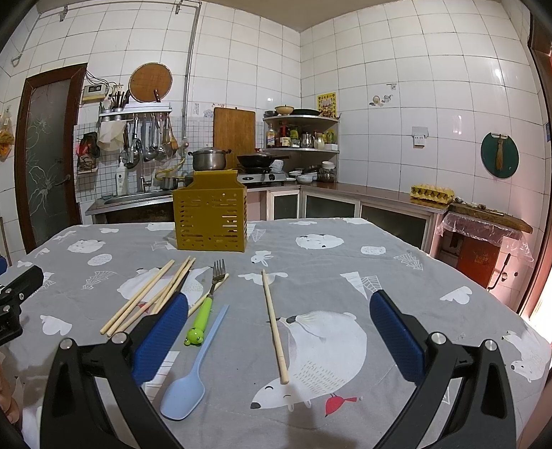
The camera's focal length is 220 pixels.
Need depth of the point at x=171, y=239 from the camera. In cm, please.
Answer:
50 cm
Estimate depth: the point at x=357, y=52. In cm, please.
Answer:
159 cm
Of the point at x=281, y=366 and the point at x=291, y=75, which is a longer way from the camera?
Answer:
The point at x=291, y=75
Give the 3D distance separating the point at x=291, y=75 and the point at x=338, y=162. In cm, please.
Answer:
121 cm
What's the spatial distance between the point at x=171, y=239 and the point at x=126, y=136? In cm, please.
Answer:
136 cm
